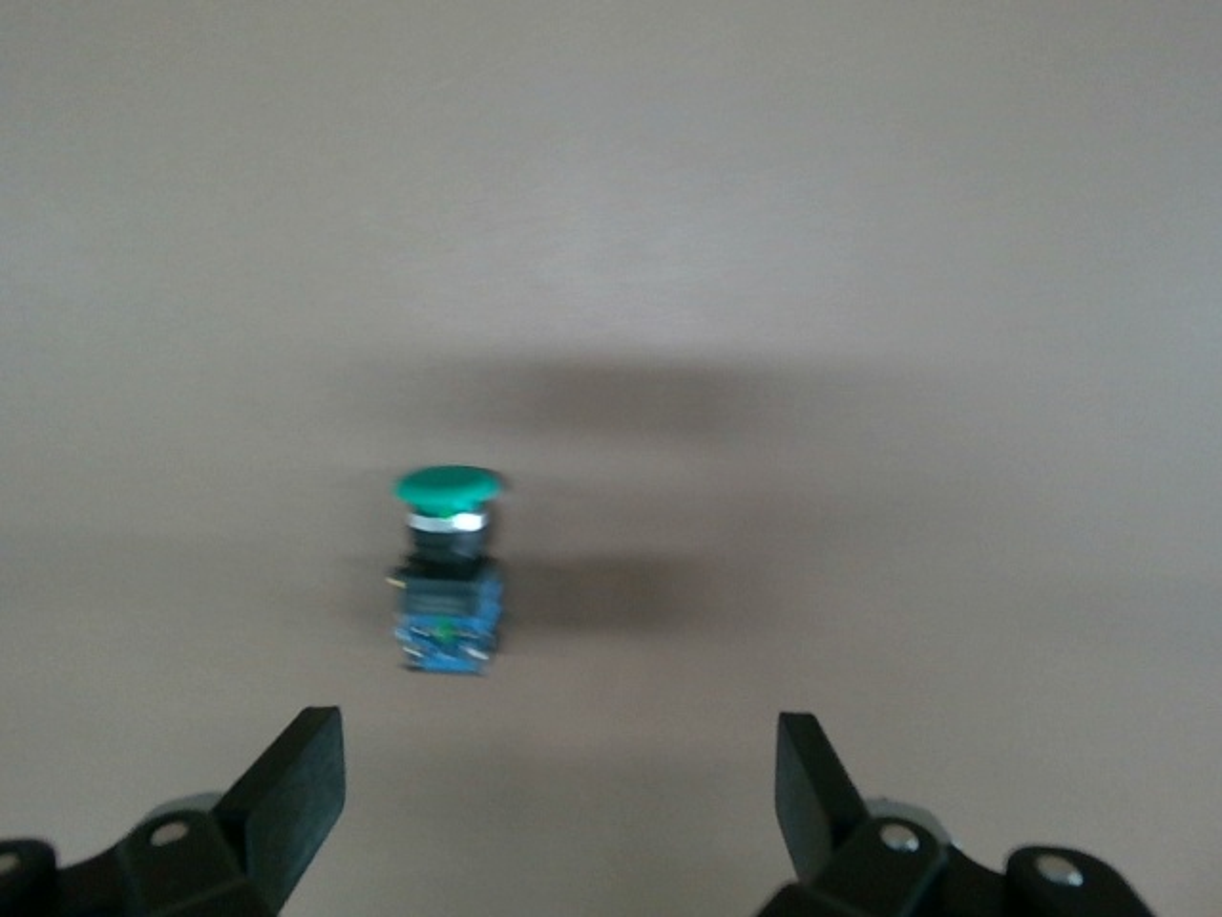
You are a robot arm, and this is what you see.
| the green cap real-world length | 1.5 in |
